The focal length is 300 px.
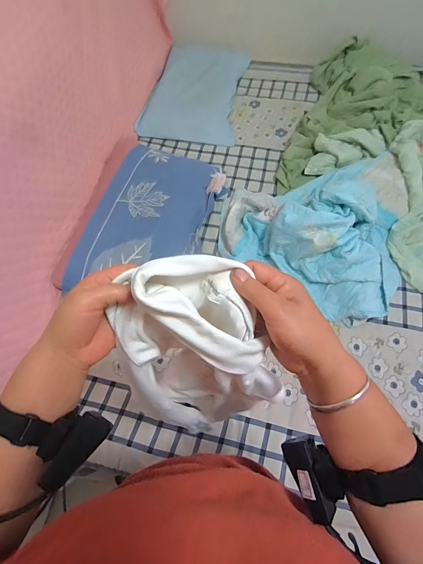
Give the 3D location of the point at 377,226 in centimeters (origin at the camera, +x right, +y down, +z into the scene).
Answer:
(56.9, -19.2, 103.5)

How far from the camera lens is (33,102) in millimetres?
822

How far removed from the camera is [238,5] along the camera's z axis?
161.5 centimetres

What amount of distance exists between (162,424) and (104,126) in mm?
1056

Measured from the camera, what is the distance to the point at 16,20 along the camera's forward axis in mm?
788

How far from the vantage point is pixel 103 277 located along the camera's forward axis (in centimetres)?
32.1

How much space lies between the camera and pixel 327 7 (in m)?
1.634

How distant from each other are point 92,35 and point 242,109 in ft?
2.250

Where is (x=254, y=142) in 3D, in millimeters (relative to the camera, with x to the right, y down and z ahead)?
(193, -622, 1344)

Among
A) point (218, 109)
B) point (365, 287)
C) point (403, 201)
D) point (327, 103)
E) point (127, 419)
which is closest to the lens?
point (127, 419)

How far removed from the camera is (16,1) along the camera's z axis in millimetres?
789

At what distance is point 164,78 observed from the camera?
1443mm

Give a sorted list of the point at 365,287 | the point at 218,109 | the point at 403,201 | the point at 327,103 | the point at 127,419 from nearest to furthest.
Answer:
the point at 127,419
the point at 365,287
the point at 403,201
the point at 327,103
the point at 218,109

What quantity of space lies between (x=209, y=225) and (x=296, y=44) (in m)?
1.390

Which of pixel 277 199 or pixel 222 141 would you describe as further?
pixel 222 141

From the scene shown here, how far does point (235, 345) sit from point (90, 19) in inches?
50.21

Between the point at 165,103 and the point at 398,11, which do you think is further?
the point at 398,11

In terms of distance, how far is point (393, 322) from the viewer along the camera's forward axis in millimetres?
938

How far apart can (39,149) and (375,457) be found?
1011 mm

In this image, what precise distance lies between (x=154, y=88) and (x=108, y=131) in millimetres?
426

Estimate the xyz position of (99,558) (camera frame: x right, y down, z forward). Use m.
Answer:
(-0.072, 0.177, 0.193)

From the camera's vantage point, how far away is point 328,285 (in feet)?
3.193

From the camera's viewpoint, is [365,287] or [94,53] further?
[94,53]
